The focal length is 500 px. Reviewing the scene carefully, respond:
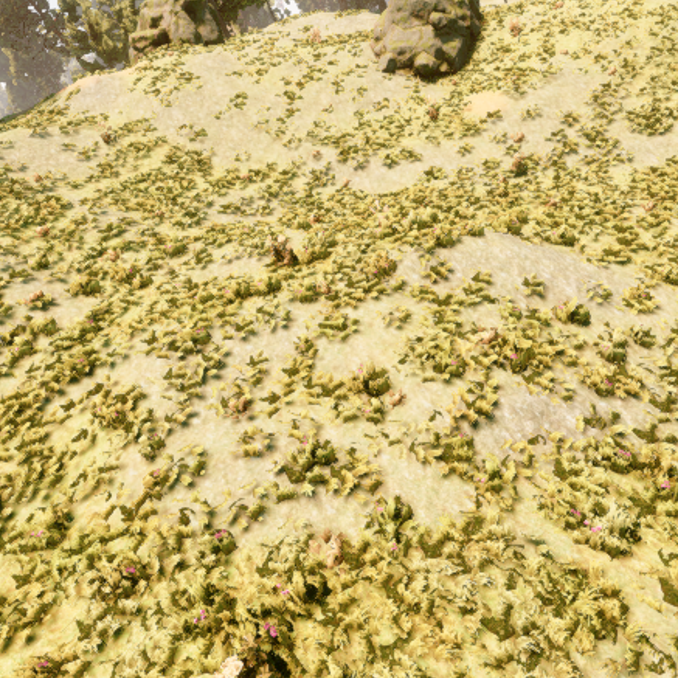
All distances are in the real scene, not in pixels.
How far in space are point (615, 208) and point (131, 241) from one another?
13756 mm

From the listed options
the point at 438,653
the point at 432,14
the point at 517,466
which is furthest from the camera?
the point at 432,14

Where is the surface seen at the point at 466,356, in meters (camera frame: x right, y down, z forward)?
(2.33, 0.32, 9.38)

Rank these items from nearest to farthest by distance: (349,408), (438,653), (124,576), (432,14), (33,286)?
1. (438,653)
2. (124,576)
3. (349,408)
4. (33,286)
5. (432,14)

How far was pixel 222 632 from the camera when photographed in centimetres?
558

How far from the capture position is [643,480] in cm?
770

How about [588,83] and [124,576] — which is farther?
[588,83]

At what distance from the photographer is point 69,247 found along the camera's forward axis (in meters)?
13.0

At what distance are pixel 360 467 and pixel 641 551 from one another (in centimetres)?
375

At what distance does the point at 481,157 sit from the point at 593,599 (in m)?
15.3

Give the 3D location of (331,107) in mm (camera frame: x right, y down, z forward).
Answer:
(-366, -9165, 19796)

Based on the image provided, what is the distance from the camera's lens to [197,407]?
8606mm

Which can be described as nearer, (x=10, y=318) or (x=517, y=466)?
(x=517, y=466)

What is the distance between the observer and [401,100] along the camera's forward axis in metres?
20.3

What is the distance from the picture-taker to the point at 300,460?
7462mm

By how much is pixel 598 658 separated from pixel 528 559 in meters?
1.17

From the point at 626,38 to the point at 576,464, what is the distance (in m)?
19.9

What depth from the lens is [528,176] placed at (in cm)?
1701

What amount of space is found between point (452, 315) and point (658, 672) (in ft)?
20.8

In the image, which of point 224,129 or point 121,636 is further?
point 224,129

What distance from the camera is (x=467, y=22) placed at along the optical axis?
2095cm

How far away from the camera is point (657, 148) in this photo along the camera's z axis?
1753 cm

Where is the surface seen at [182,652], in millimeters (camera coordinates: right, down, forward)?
(-1781, 3540, 5474)
